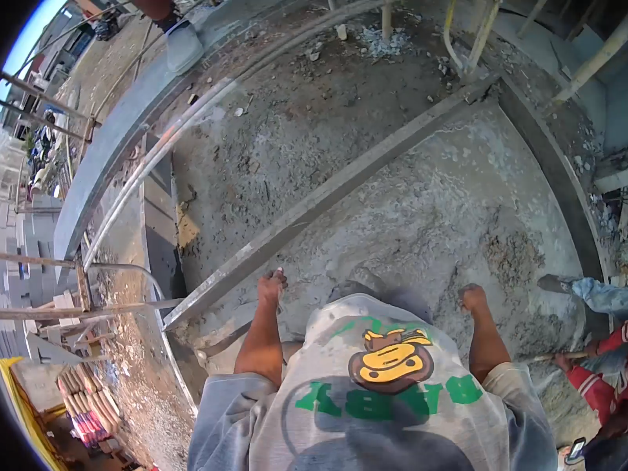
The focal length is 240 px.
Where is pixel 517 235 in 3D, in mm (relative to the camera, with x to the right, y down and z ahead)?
(960, 0, 854)

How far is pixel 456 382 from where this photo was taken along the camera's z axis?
190mm

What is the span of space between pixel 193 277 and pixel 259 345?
122.2 centimetres

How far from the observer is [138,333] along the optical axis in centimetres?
149.6

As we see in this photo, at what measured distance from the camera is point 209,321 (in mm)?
1273

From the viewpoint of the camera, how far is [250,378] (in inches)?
12.12

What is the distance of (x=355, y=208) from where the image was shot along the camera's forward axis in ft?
3.73

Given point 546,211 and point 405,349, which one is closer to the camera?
point 405,349

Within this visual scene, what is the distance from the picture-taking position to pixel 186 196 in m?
1.45

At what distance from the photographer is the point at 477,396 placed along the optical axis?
0.16 m

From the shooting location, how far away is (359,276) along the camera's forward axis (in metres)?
1.17

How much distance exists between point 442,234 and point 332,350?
0.95m

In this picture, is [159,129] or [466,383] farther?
[159,129]

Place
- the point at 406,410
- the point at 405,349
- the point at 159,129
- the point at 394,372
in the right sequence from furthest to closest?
the point at 159,129, the point at 405,349, the point at 394,372, the point at 406,410

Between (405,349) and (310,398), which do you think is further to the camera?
(405,349)

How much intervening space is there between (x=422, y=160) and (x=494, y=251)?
56.4 centimetres

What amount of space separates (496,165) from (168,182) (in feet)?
6.57

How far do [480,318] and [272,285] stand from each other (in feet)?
1.60

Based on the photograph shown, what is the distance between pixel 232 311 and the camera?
125.7cm

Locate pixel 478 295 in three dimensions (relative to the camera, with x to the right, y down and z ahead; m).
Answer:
(0.390, 0.145, 0.468)

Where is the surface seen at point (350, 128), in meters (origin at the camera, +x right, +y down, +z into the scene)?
(0.193, -0.589, 1.239)

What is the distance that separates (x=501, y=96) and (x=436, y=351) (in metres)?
1.31

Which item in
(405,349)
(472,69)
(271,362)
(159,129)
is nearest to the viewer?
(405,349)
